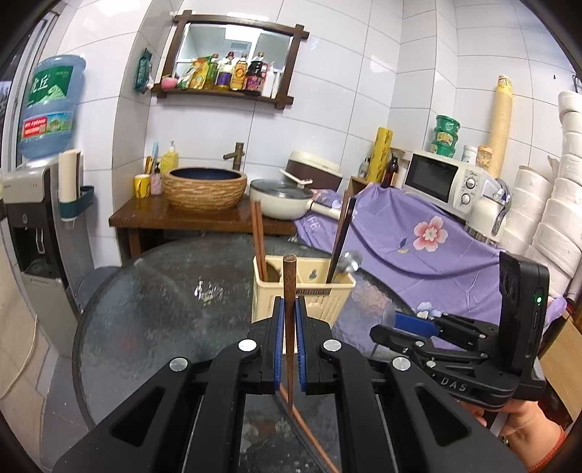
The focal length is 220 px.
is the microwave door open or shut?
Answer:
The microwave door is shut.
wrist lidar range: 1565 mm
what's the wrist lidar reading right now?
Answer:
1565 mm
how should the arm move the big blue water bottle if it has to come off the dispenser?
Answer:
Grip it firmly with full support and tip it upright as it lifts off so water doesn't pour from the neck.
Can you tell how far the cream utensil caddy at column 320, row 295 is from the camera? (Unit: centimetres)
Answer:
It's about 30.4 cm away.
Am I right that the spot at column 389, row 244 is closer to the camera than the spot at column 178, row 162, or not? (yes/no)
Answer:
yes
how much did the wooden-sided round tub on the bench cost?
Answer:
Can't tell, the photo doesn't show what it cost.
